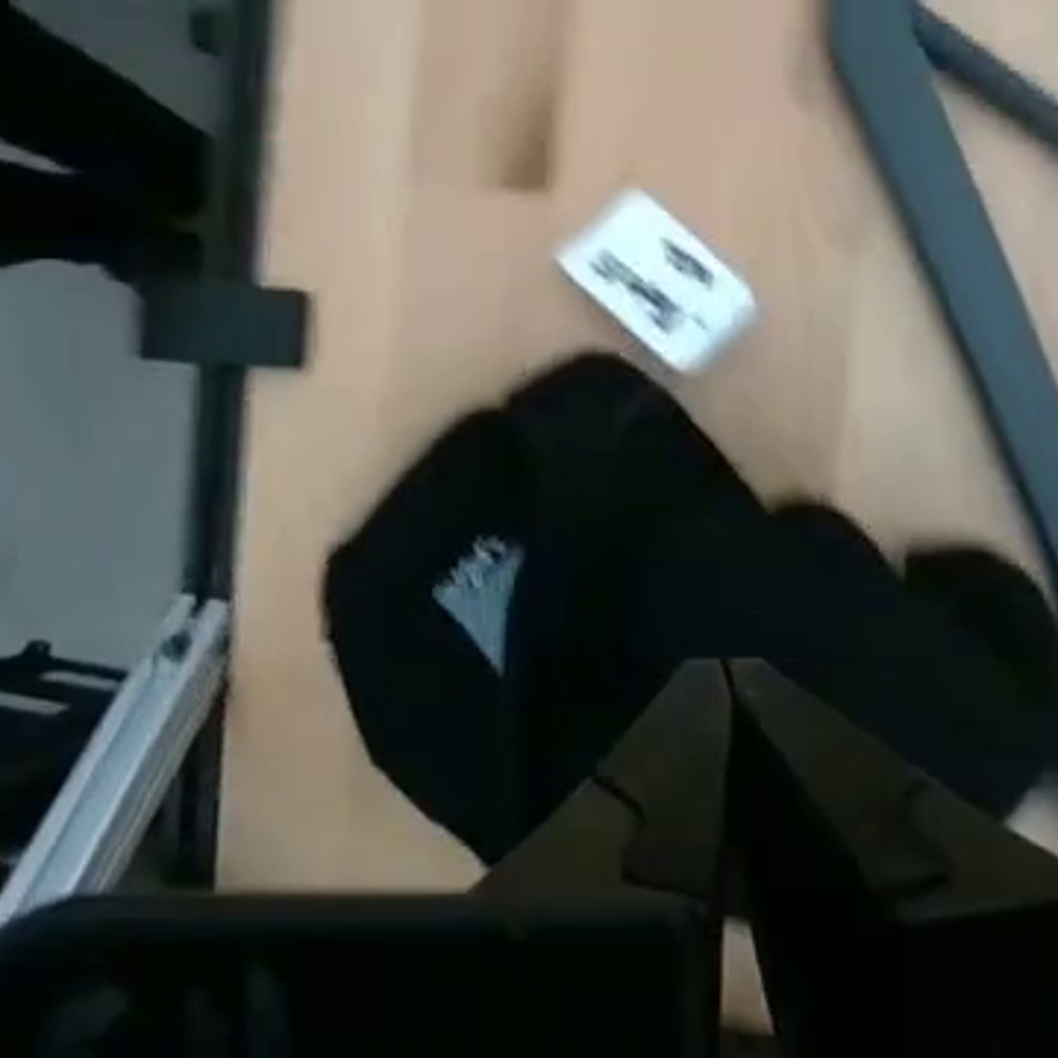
the black cloth camera distance - 22.6 cm
the white tag depth (from camera) - 27.5 cm
width of the white tag - 3.3 cm
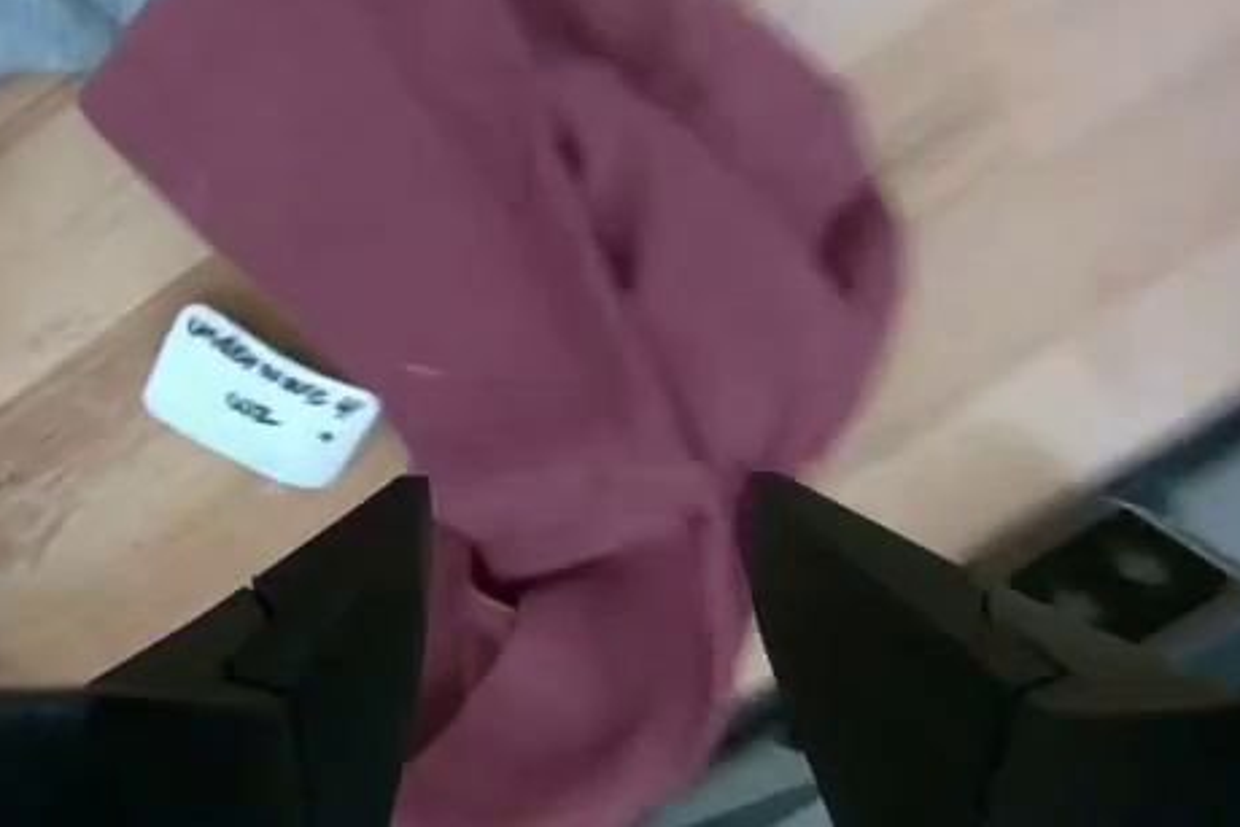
the white tag camera distance - 20.3 cm
